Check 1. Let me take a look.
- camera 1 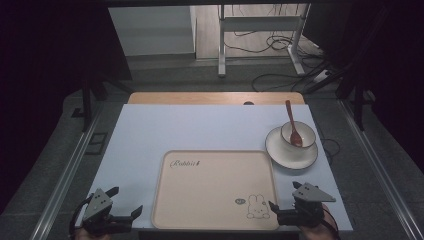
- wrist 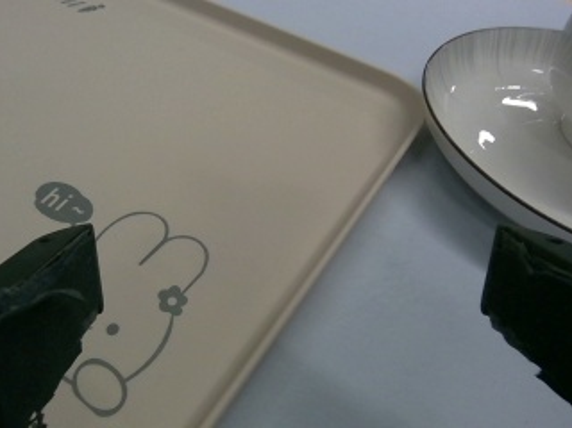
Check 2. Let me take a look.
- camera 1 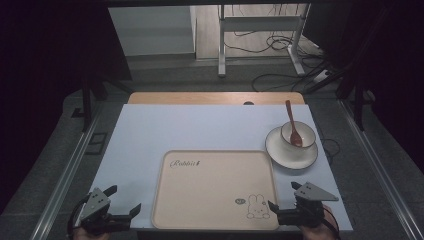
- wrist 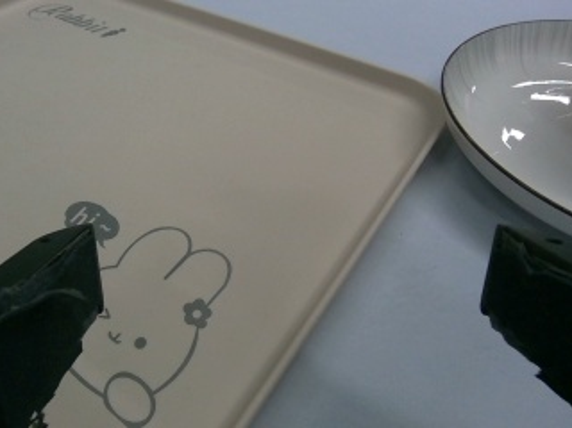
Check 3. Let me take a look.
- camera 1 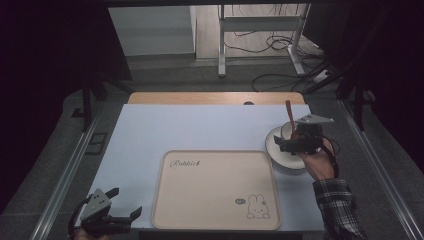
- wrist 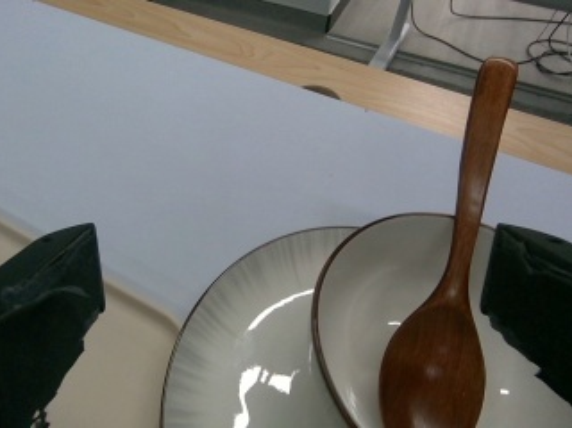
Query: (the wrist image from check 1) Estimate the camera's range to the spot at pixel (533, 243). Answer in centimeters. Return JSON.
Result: {"result_cm": 7.9}
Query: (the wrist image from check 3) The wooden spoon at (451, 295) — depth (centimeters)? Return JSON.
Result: {"result_cm": 17.0}
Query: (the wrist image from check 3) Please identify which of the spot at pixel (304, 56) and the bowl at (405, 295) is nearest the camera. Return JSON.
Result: {"result": "bowl at (405, 295)"}
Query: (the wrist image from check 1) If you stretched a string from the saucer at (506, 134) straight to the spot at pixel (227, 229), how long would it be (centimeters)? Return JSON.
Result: {"result_cm": 16.7}
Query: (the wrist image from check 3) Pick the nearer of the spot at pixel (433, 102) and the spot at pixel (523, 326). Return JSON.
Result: {"result": "spot at pixel (523, 326)"}
